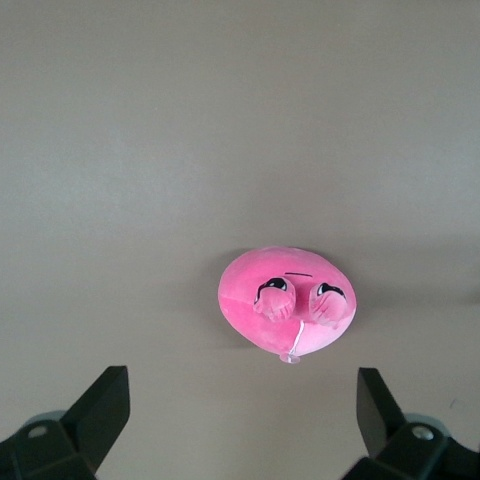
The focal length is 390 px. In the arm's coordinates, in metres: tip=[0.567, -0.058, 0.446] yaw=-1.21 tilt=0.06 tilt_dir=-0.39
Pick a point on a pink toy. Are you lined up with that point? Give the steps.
Pink toy: pixel (282, 295)
Going straight down, the gripper lands at: (249, 281)
Error right in the image: about 0.037 m
Error up in the image: about -0.007 m
Image right, in the arm's axes = (cos(yaw), sin(yaw)) = (cos(-1.21), sin(-1.21)) = (0.353, -0.936)
Image up, in the arm's axes = (-sin(yaw), cos(yaw)) = (0.936, 0.353)
Move = error right * image right + error up * image up = 0.037 * (0.353, -0.936) + (-0.007) * (0.936, 0.353) = (0.007, -0.037) m
New position = tip + move = (0.567, -0.058) + (0.007, -0.037) = (0.574, -0.095) m
Length of the move = sqrt(0.007^2 + (-0.037)^2) = 0.038 m
Lined up (within 0.02 m)? 0.038 >= 0.02, so no
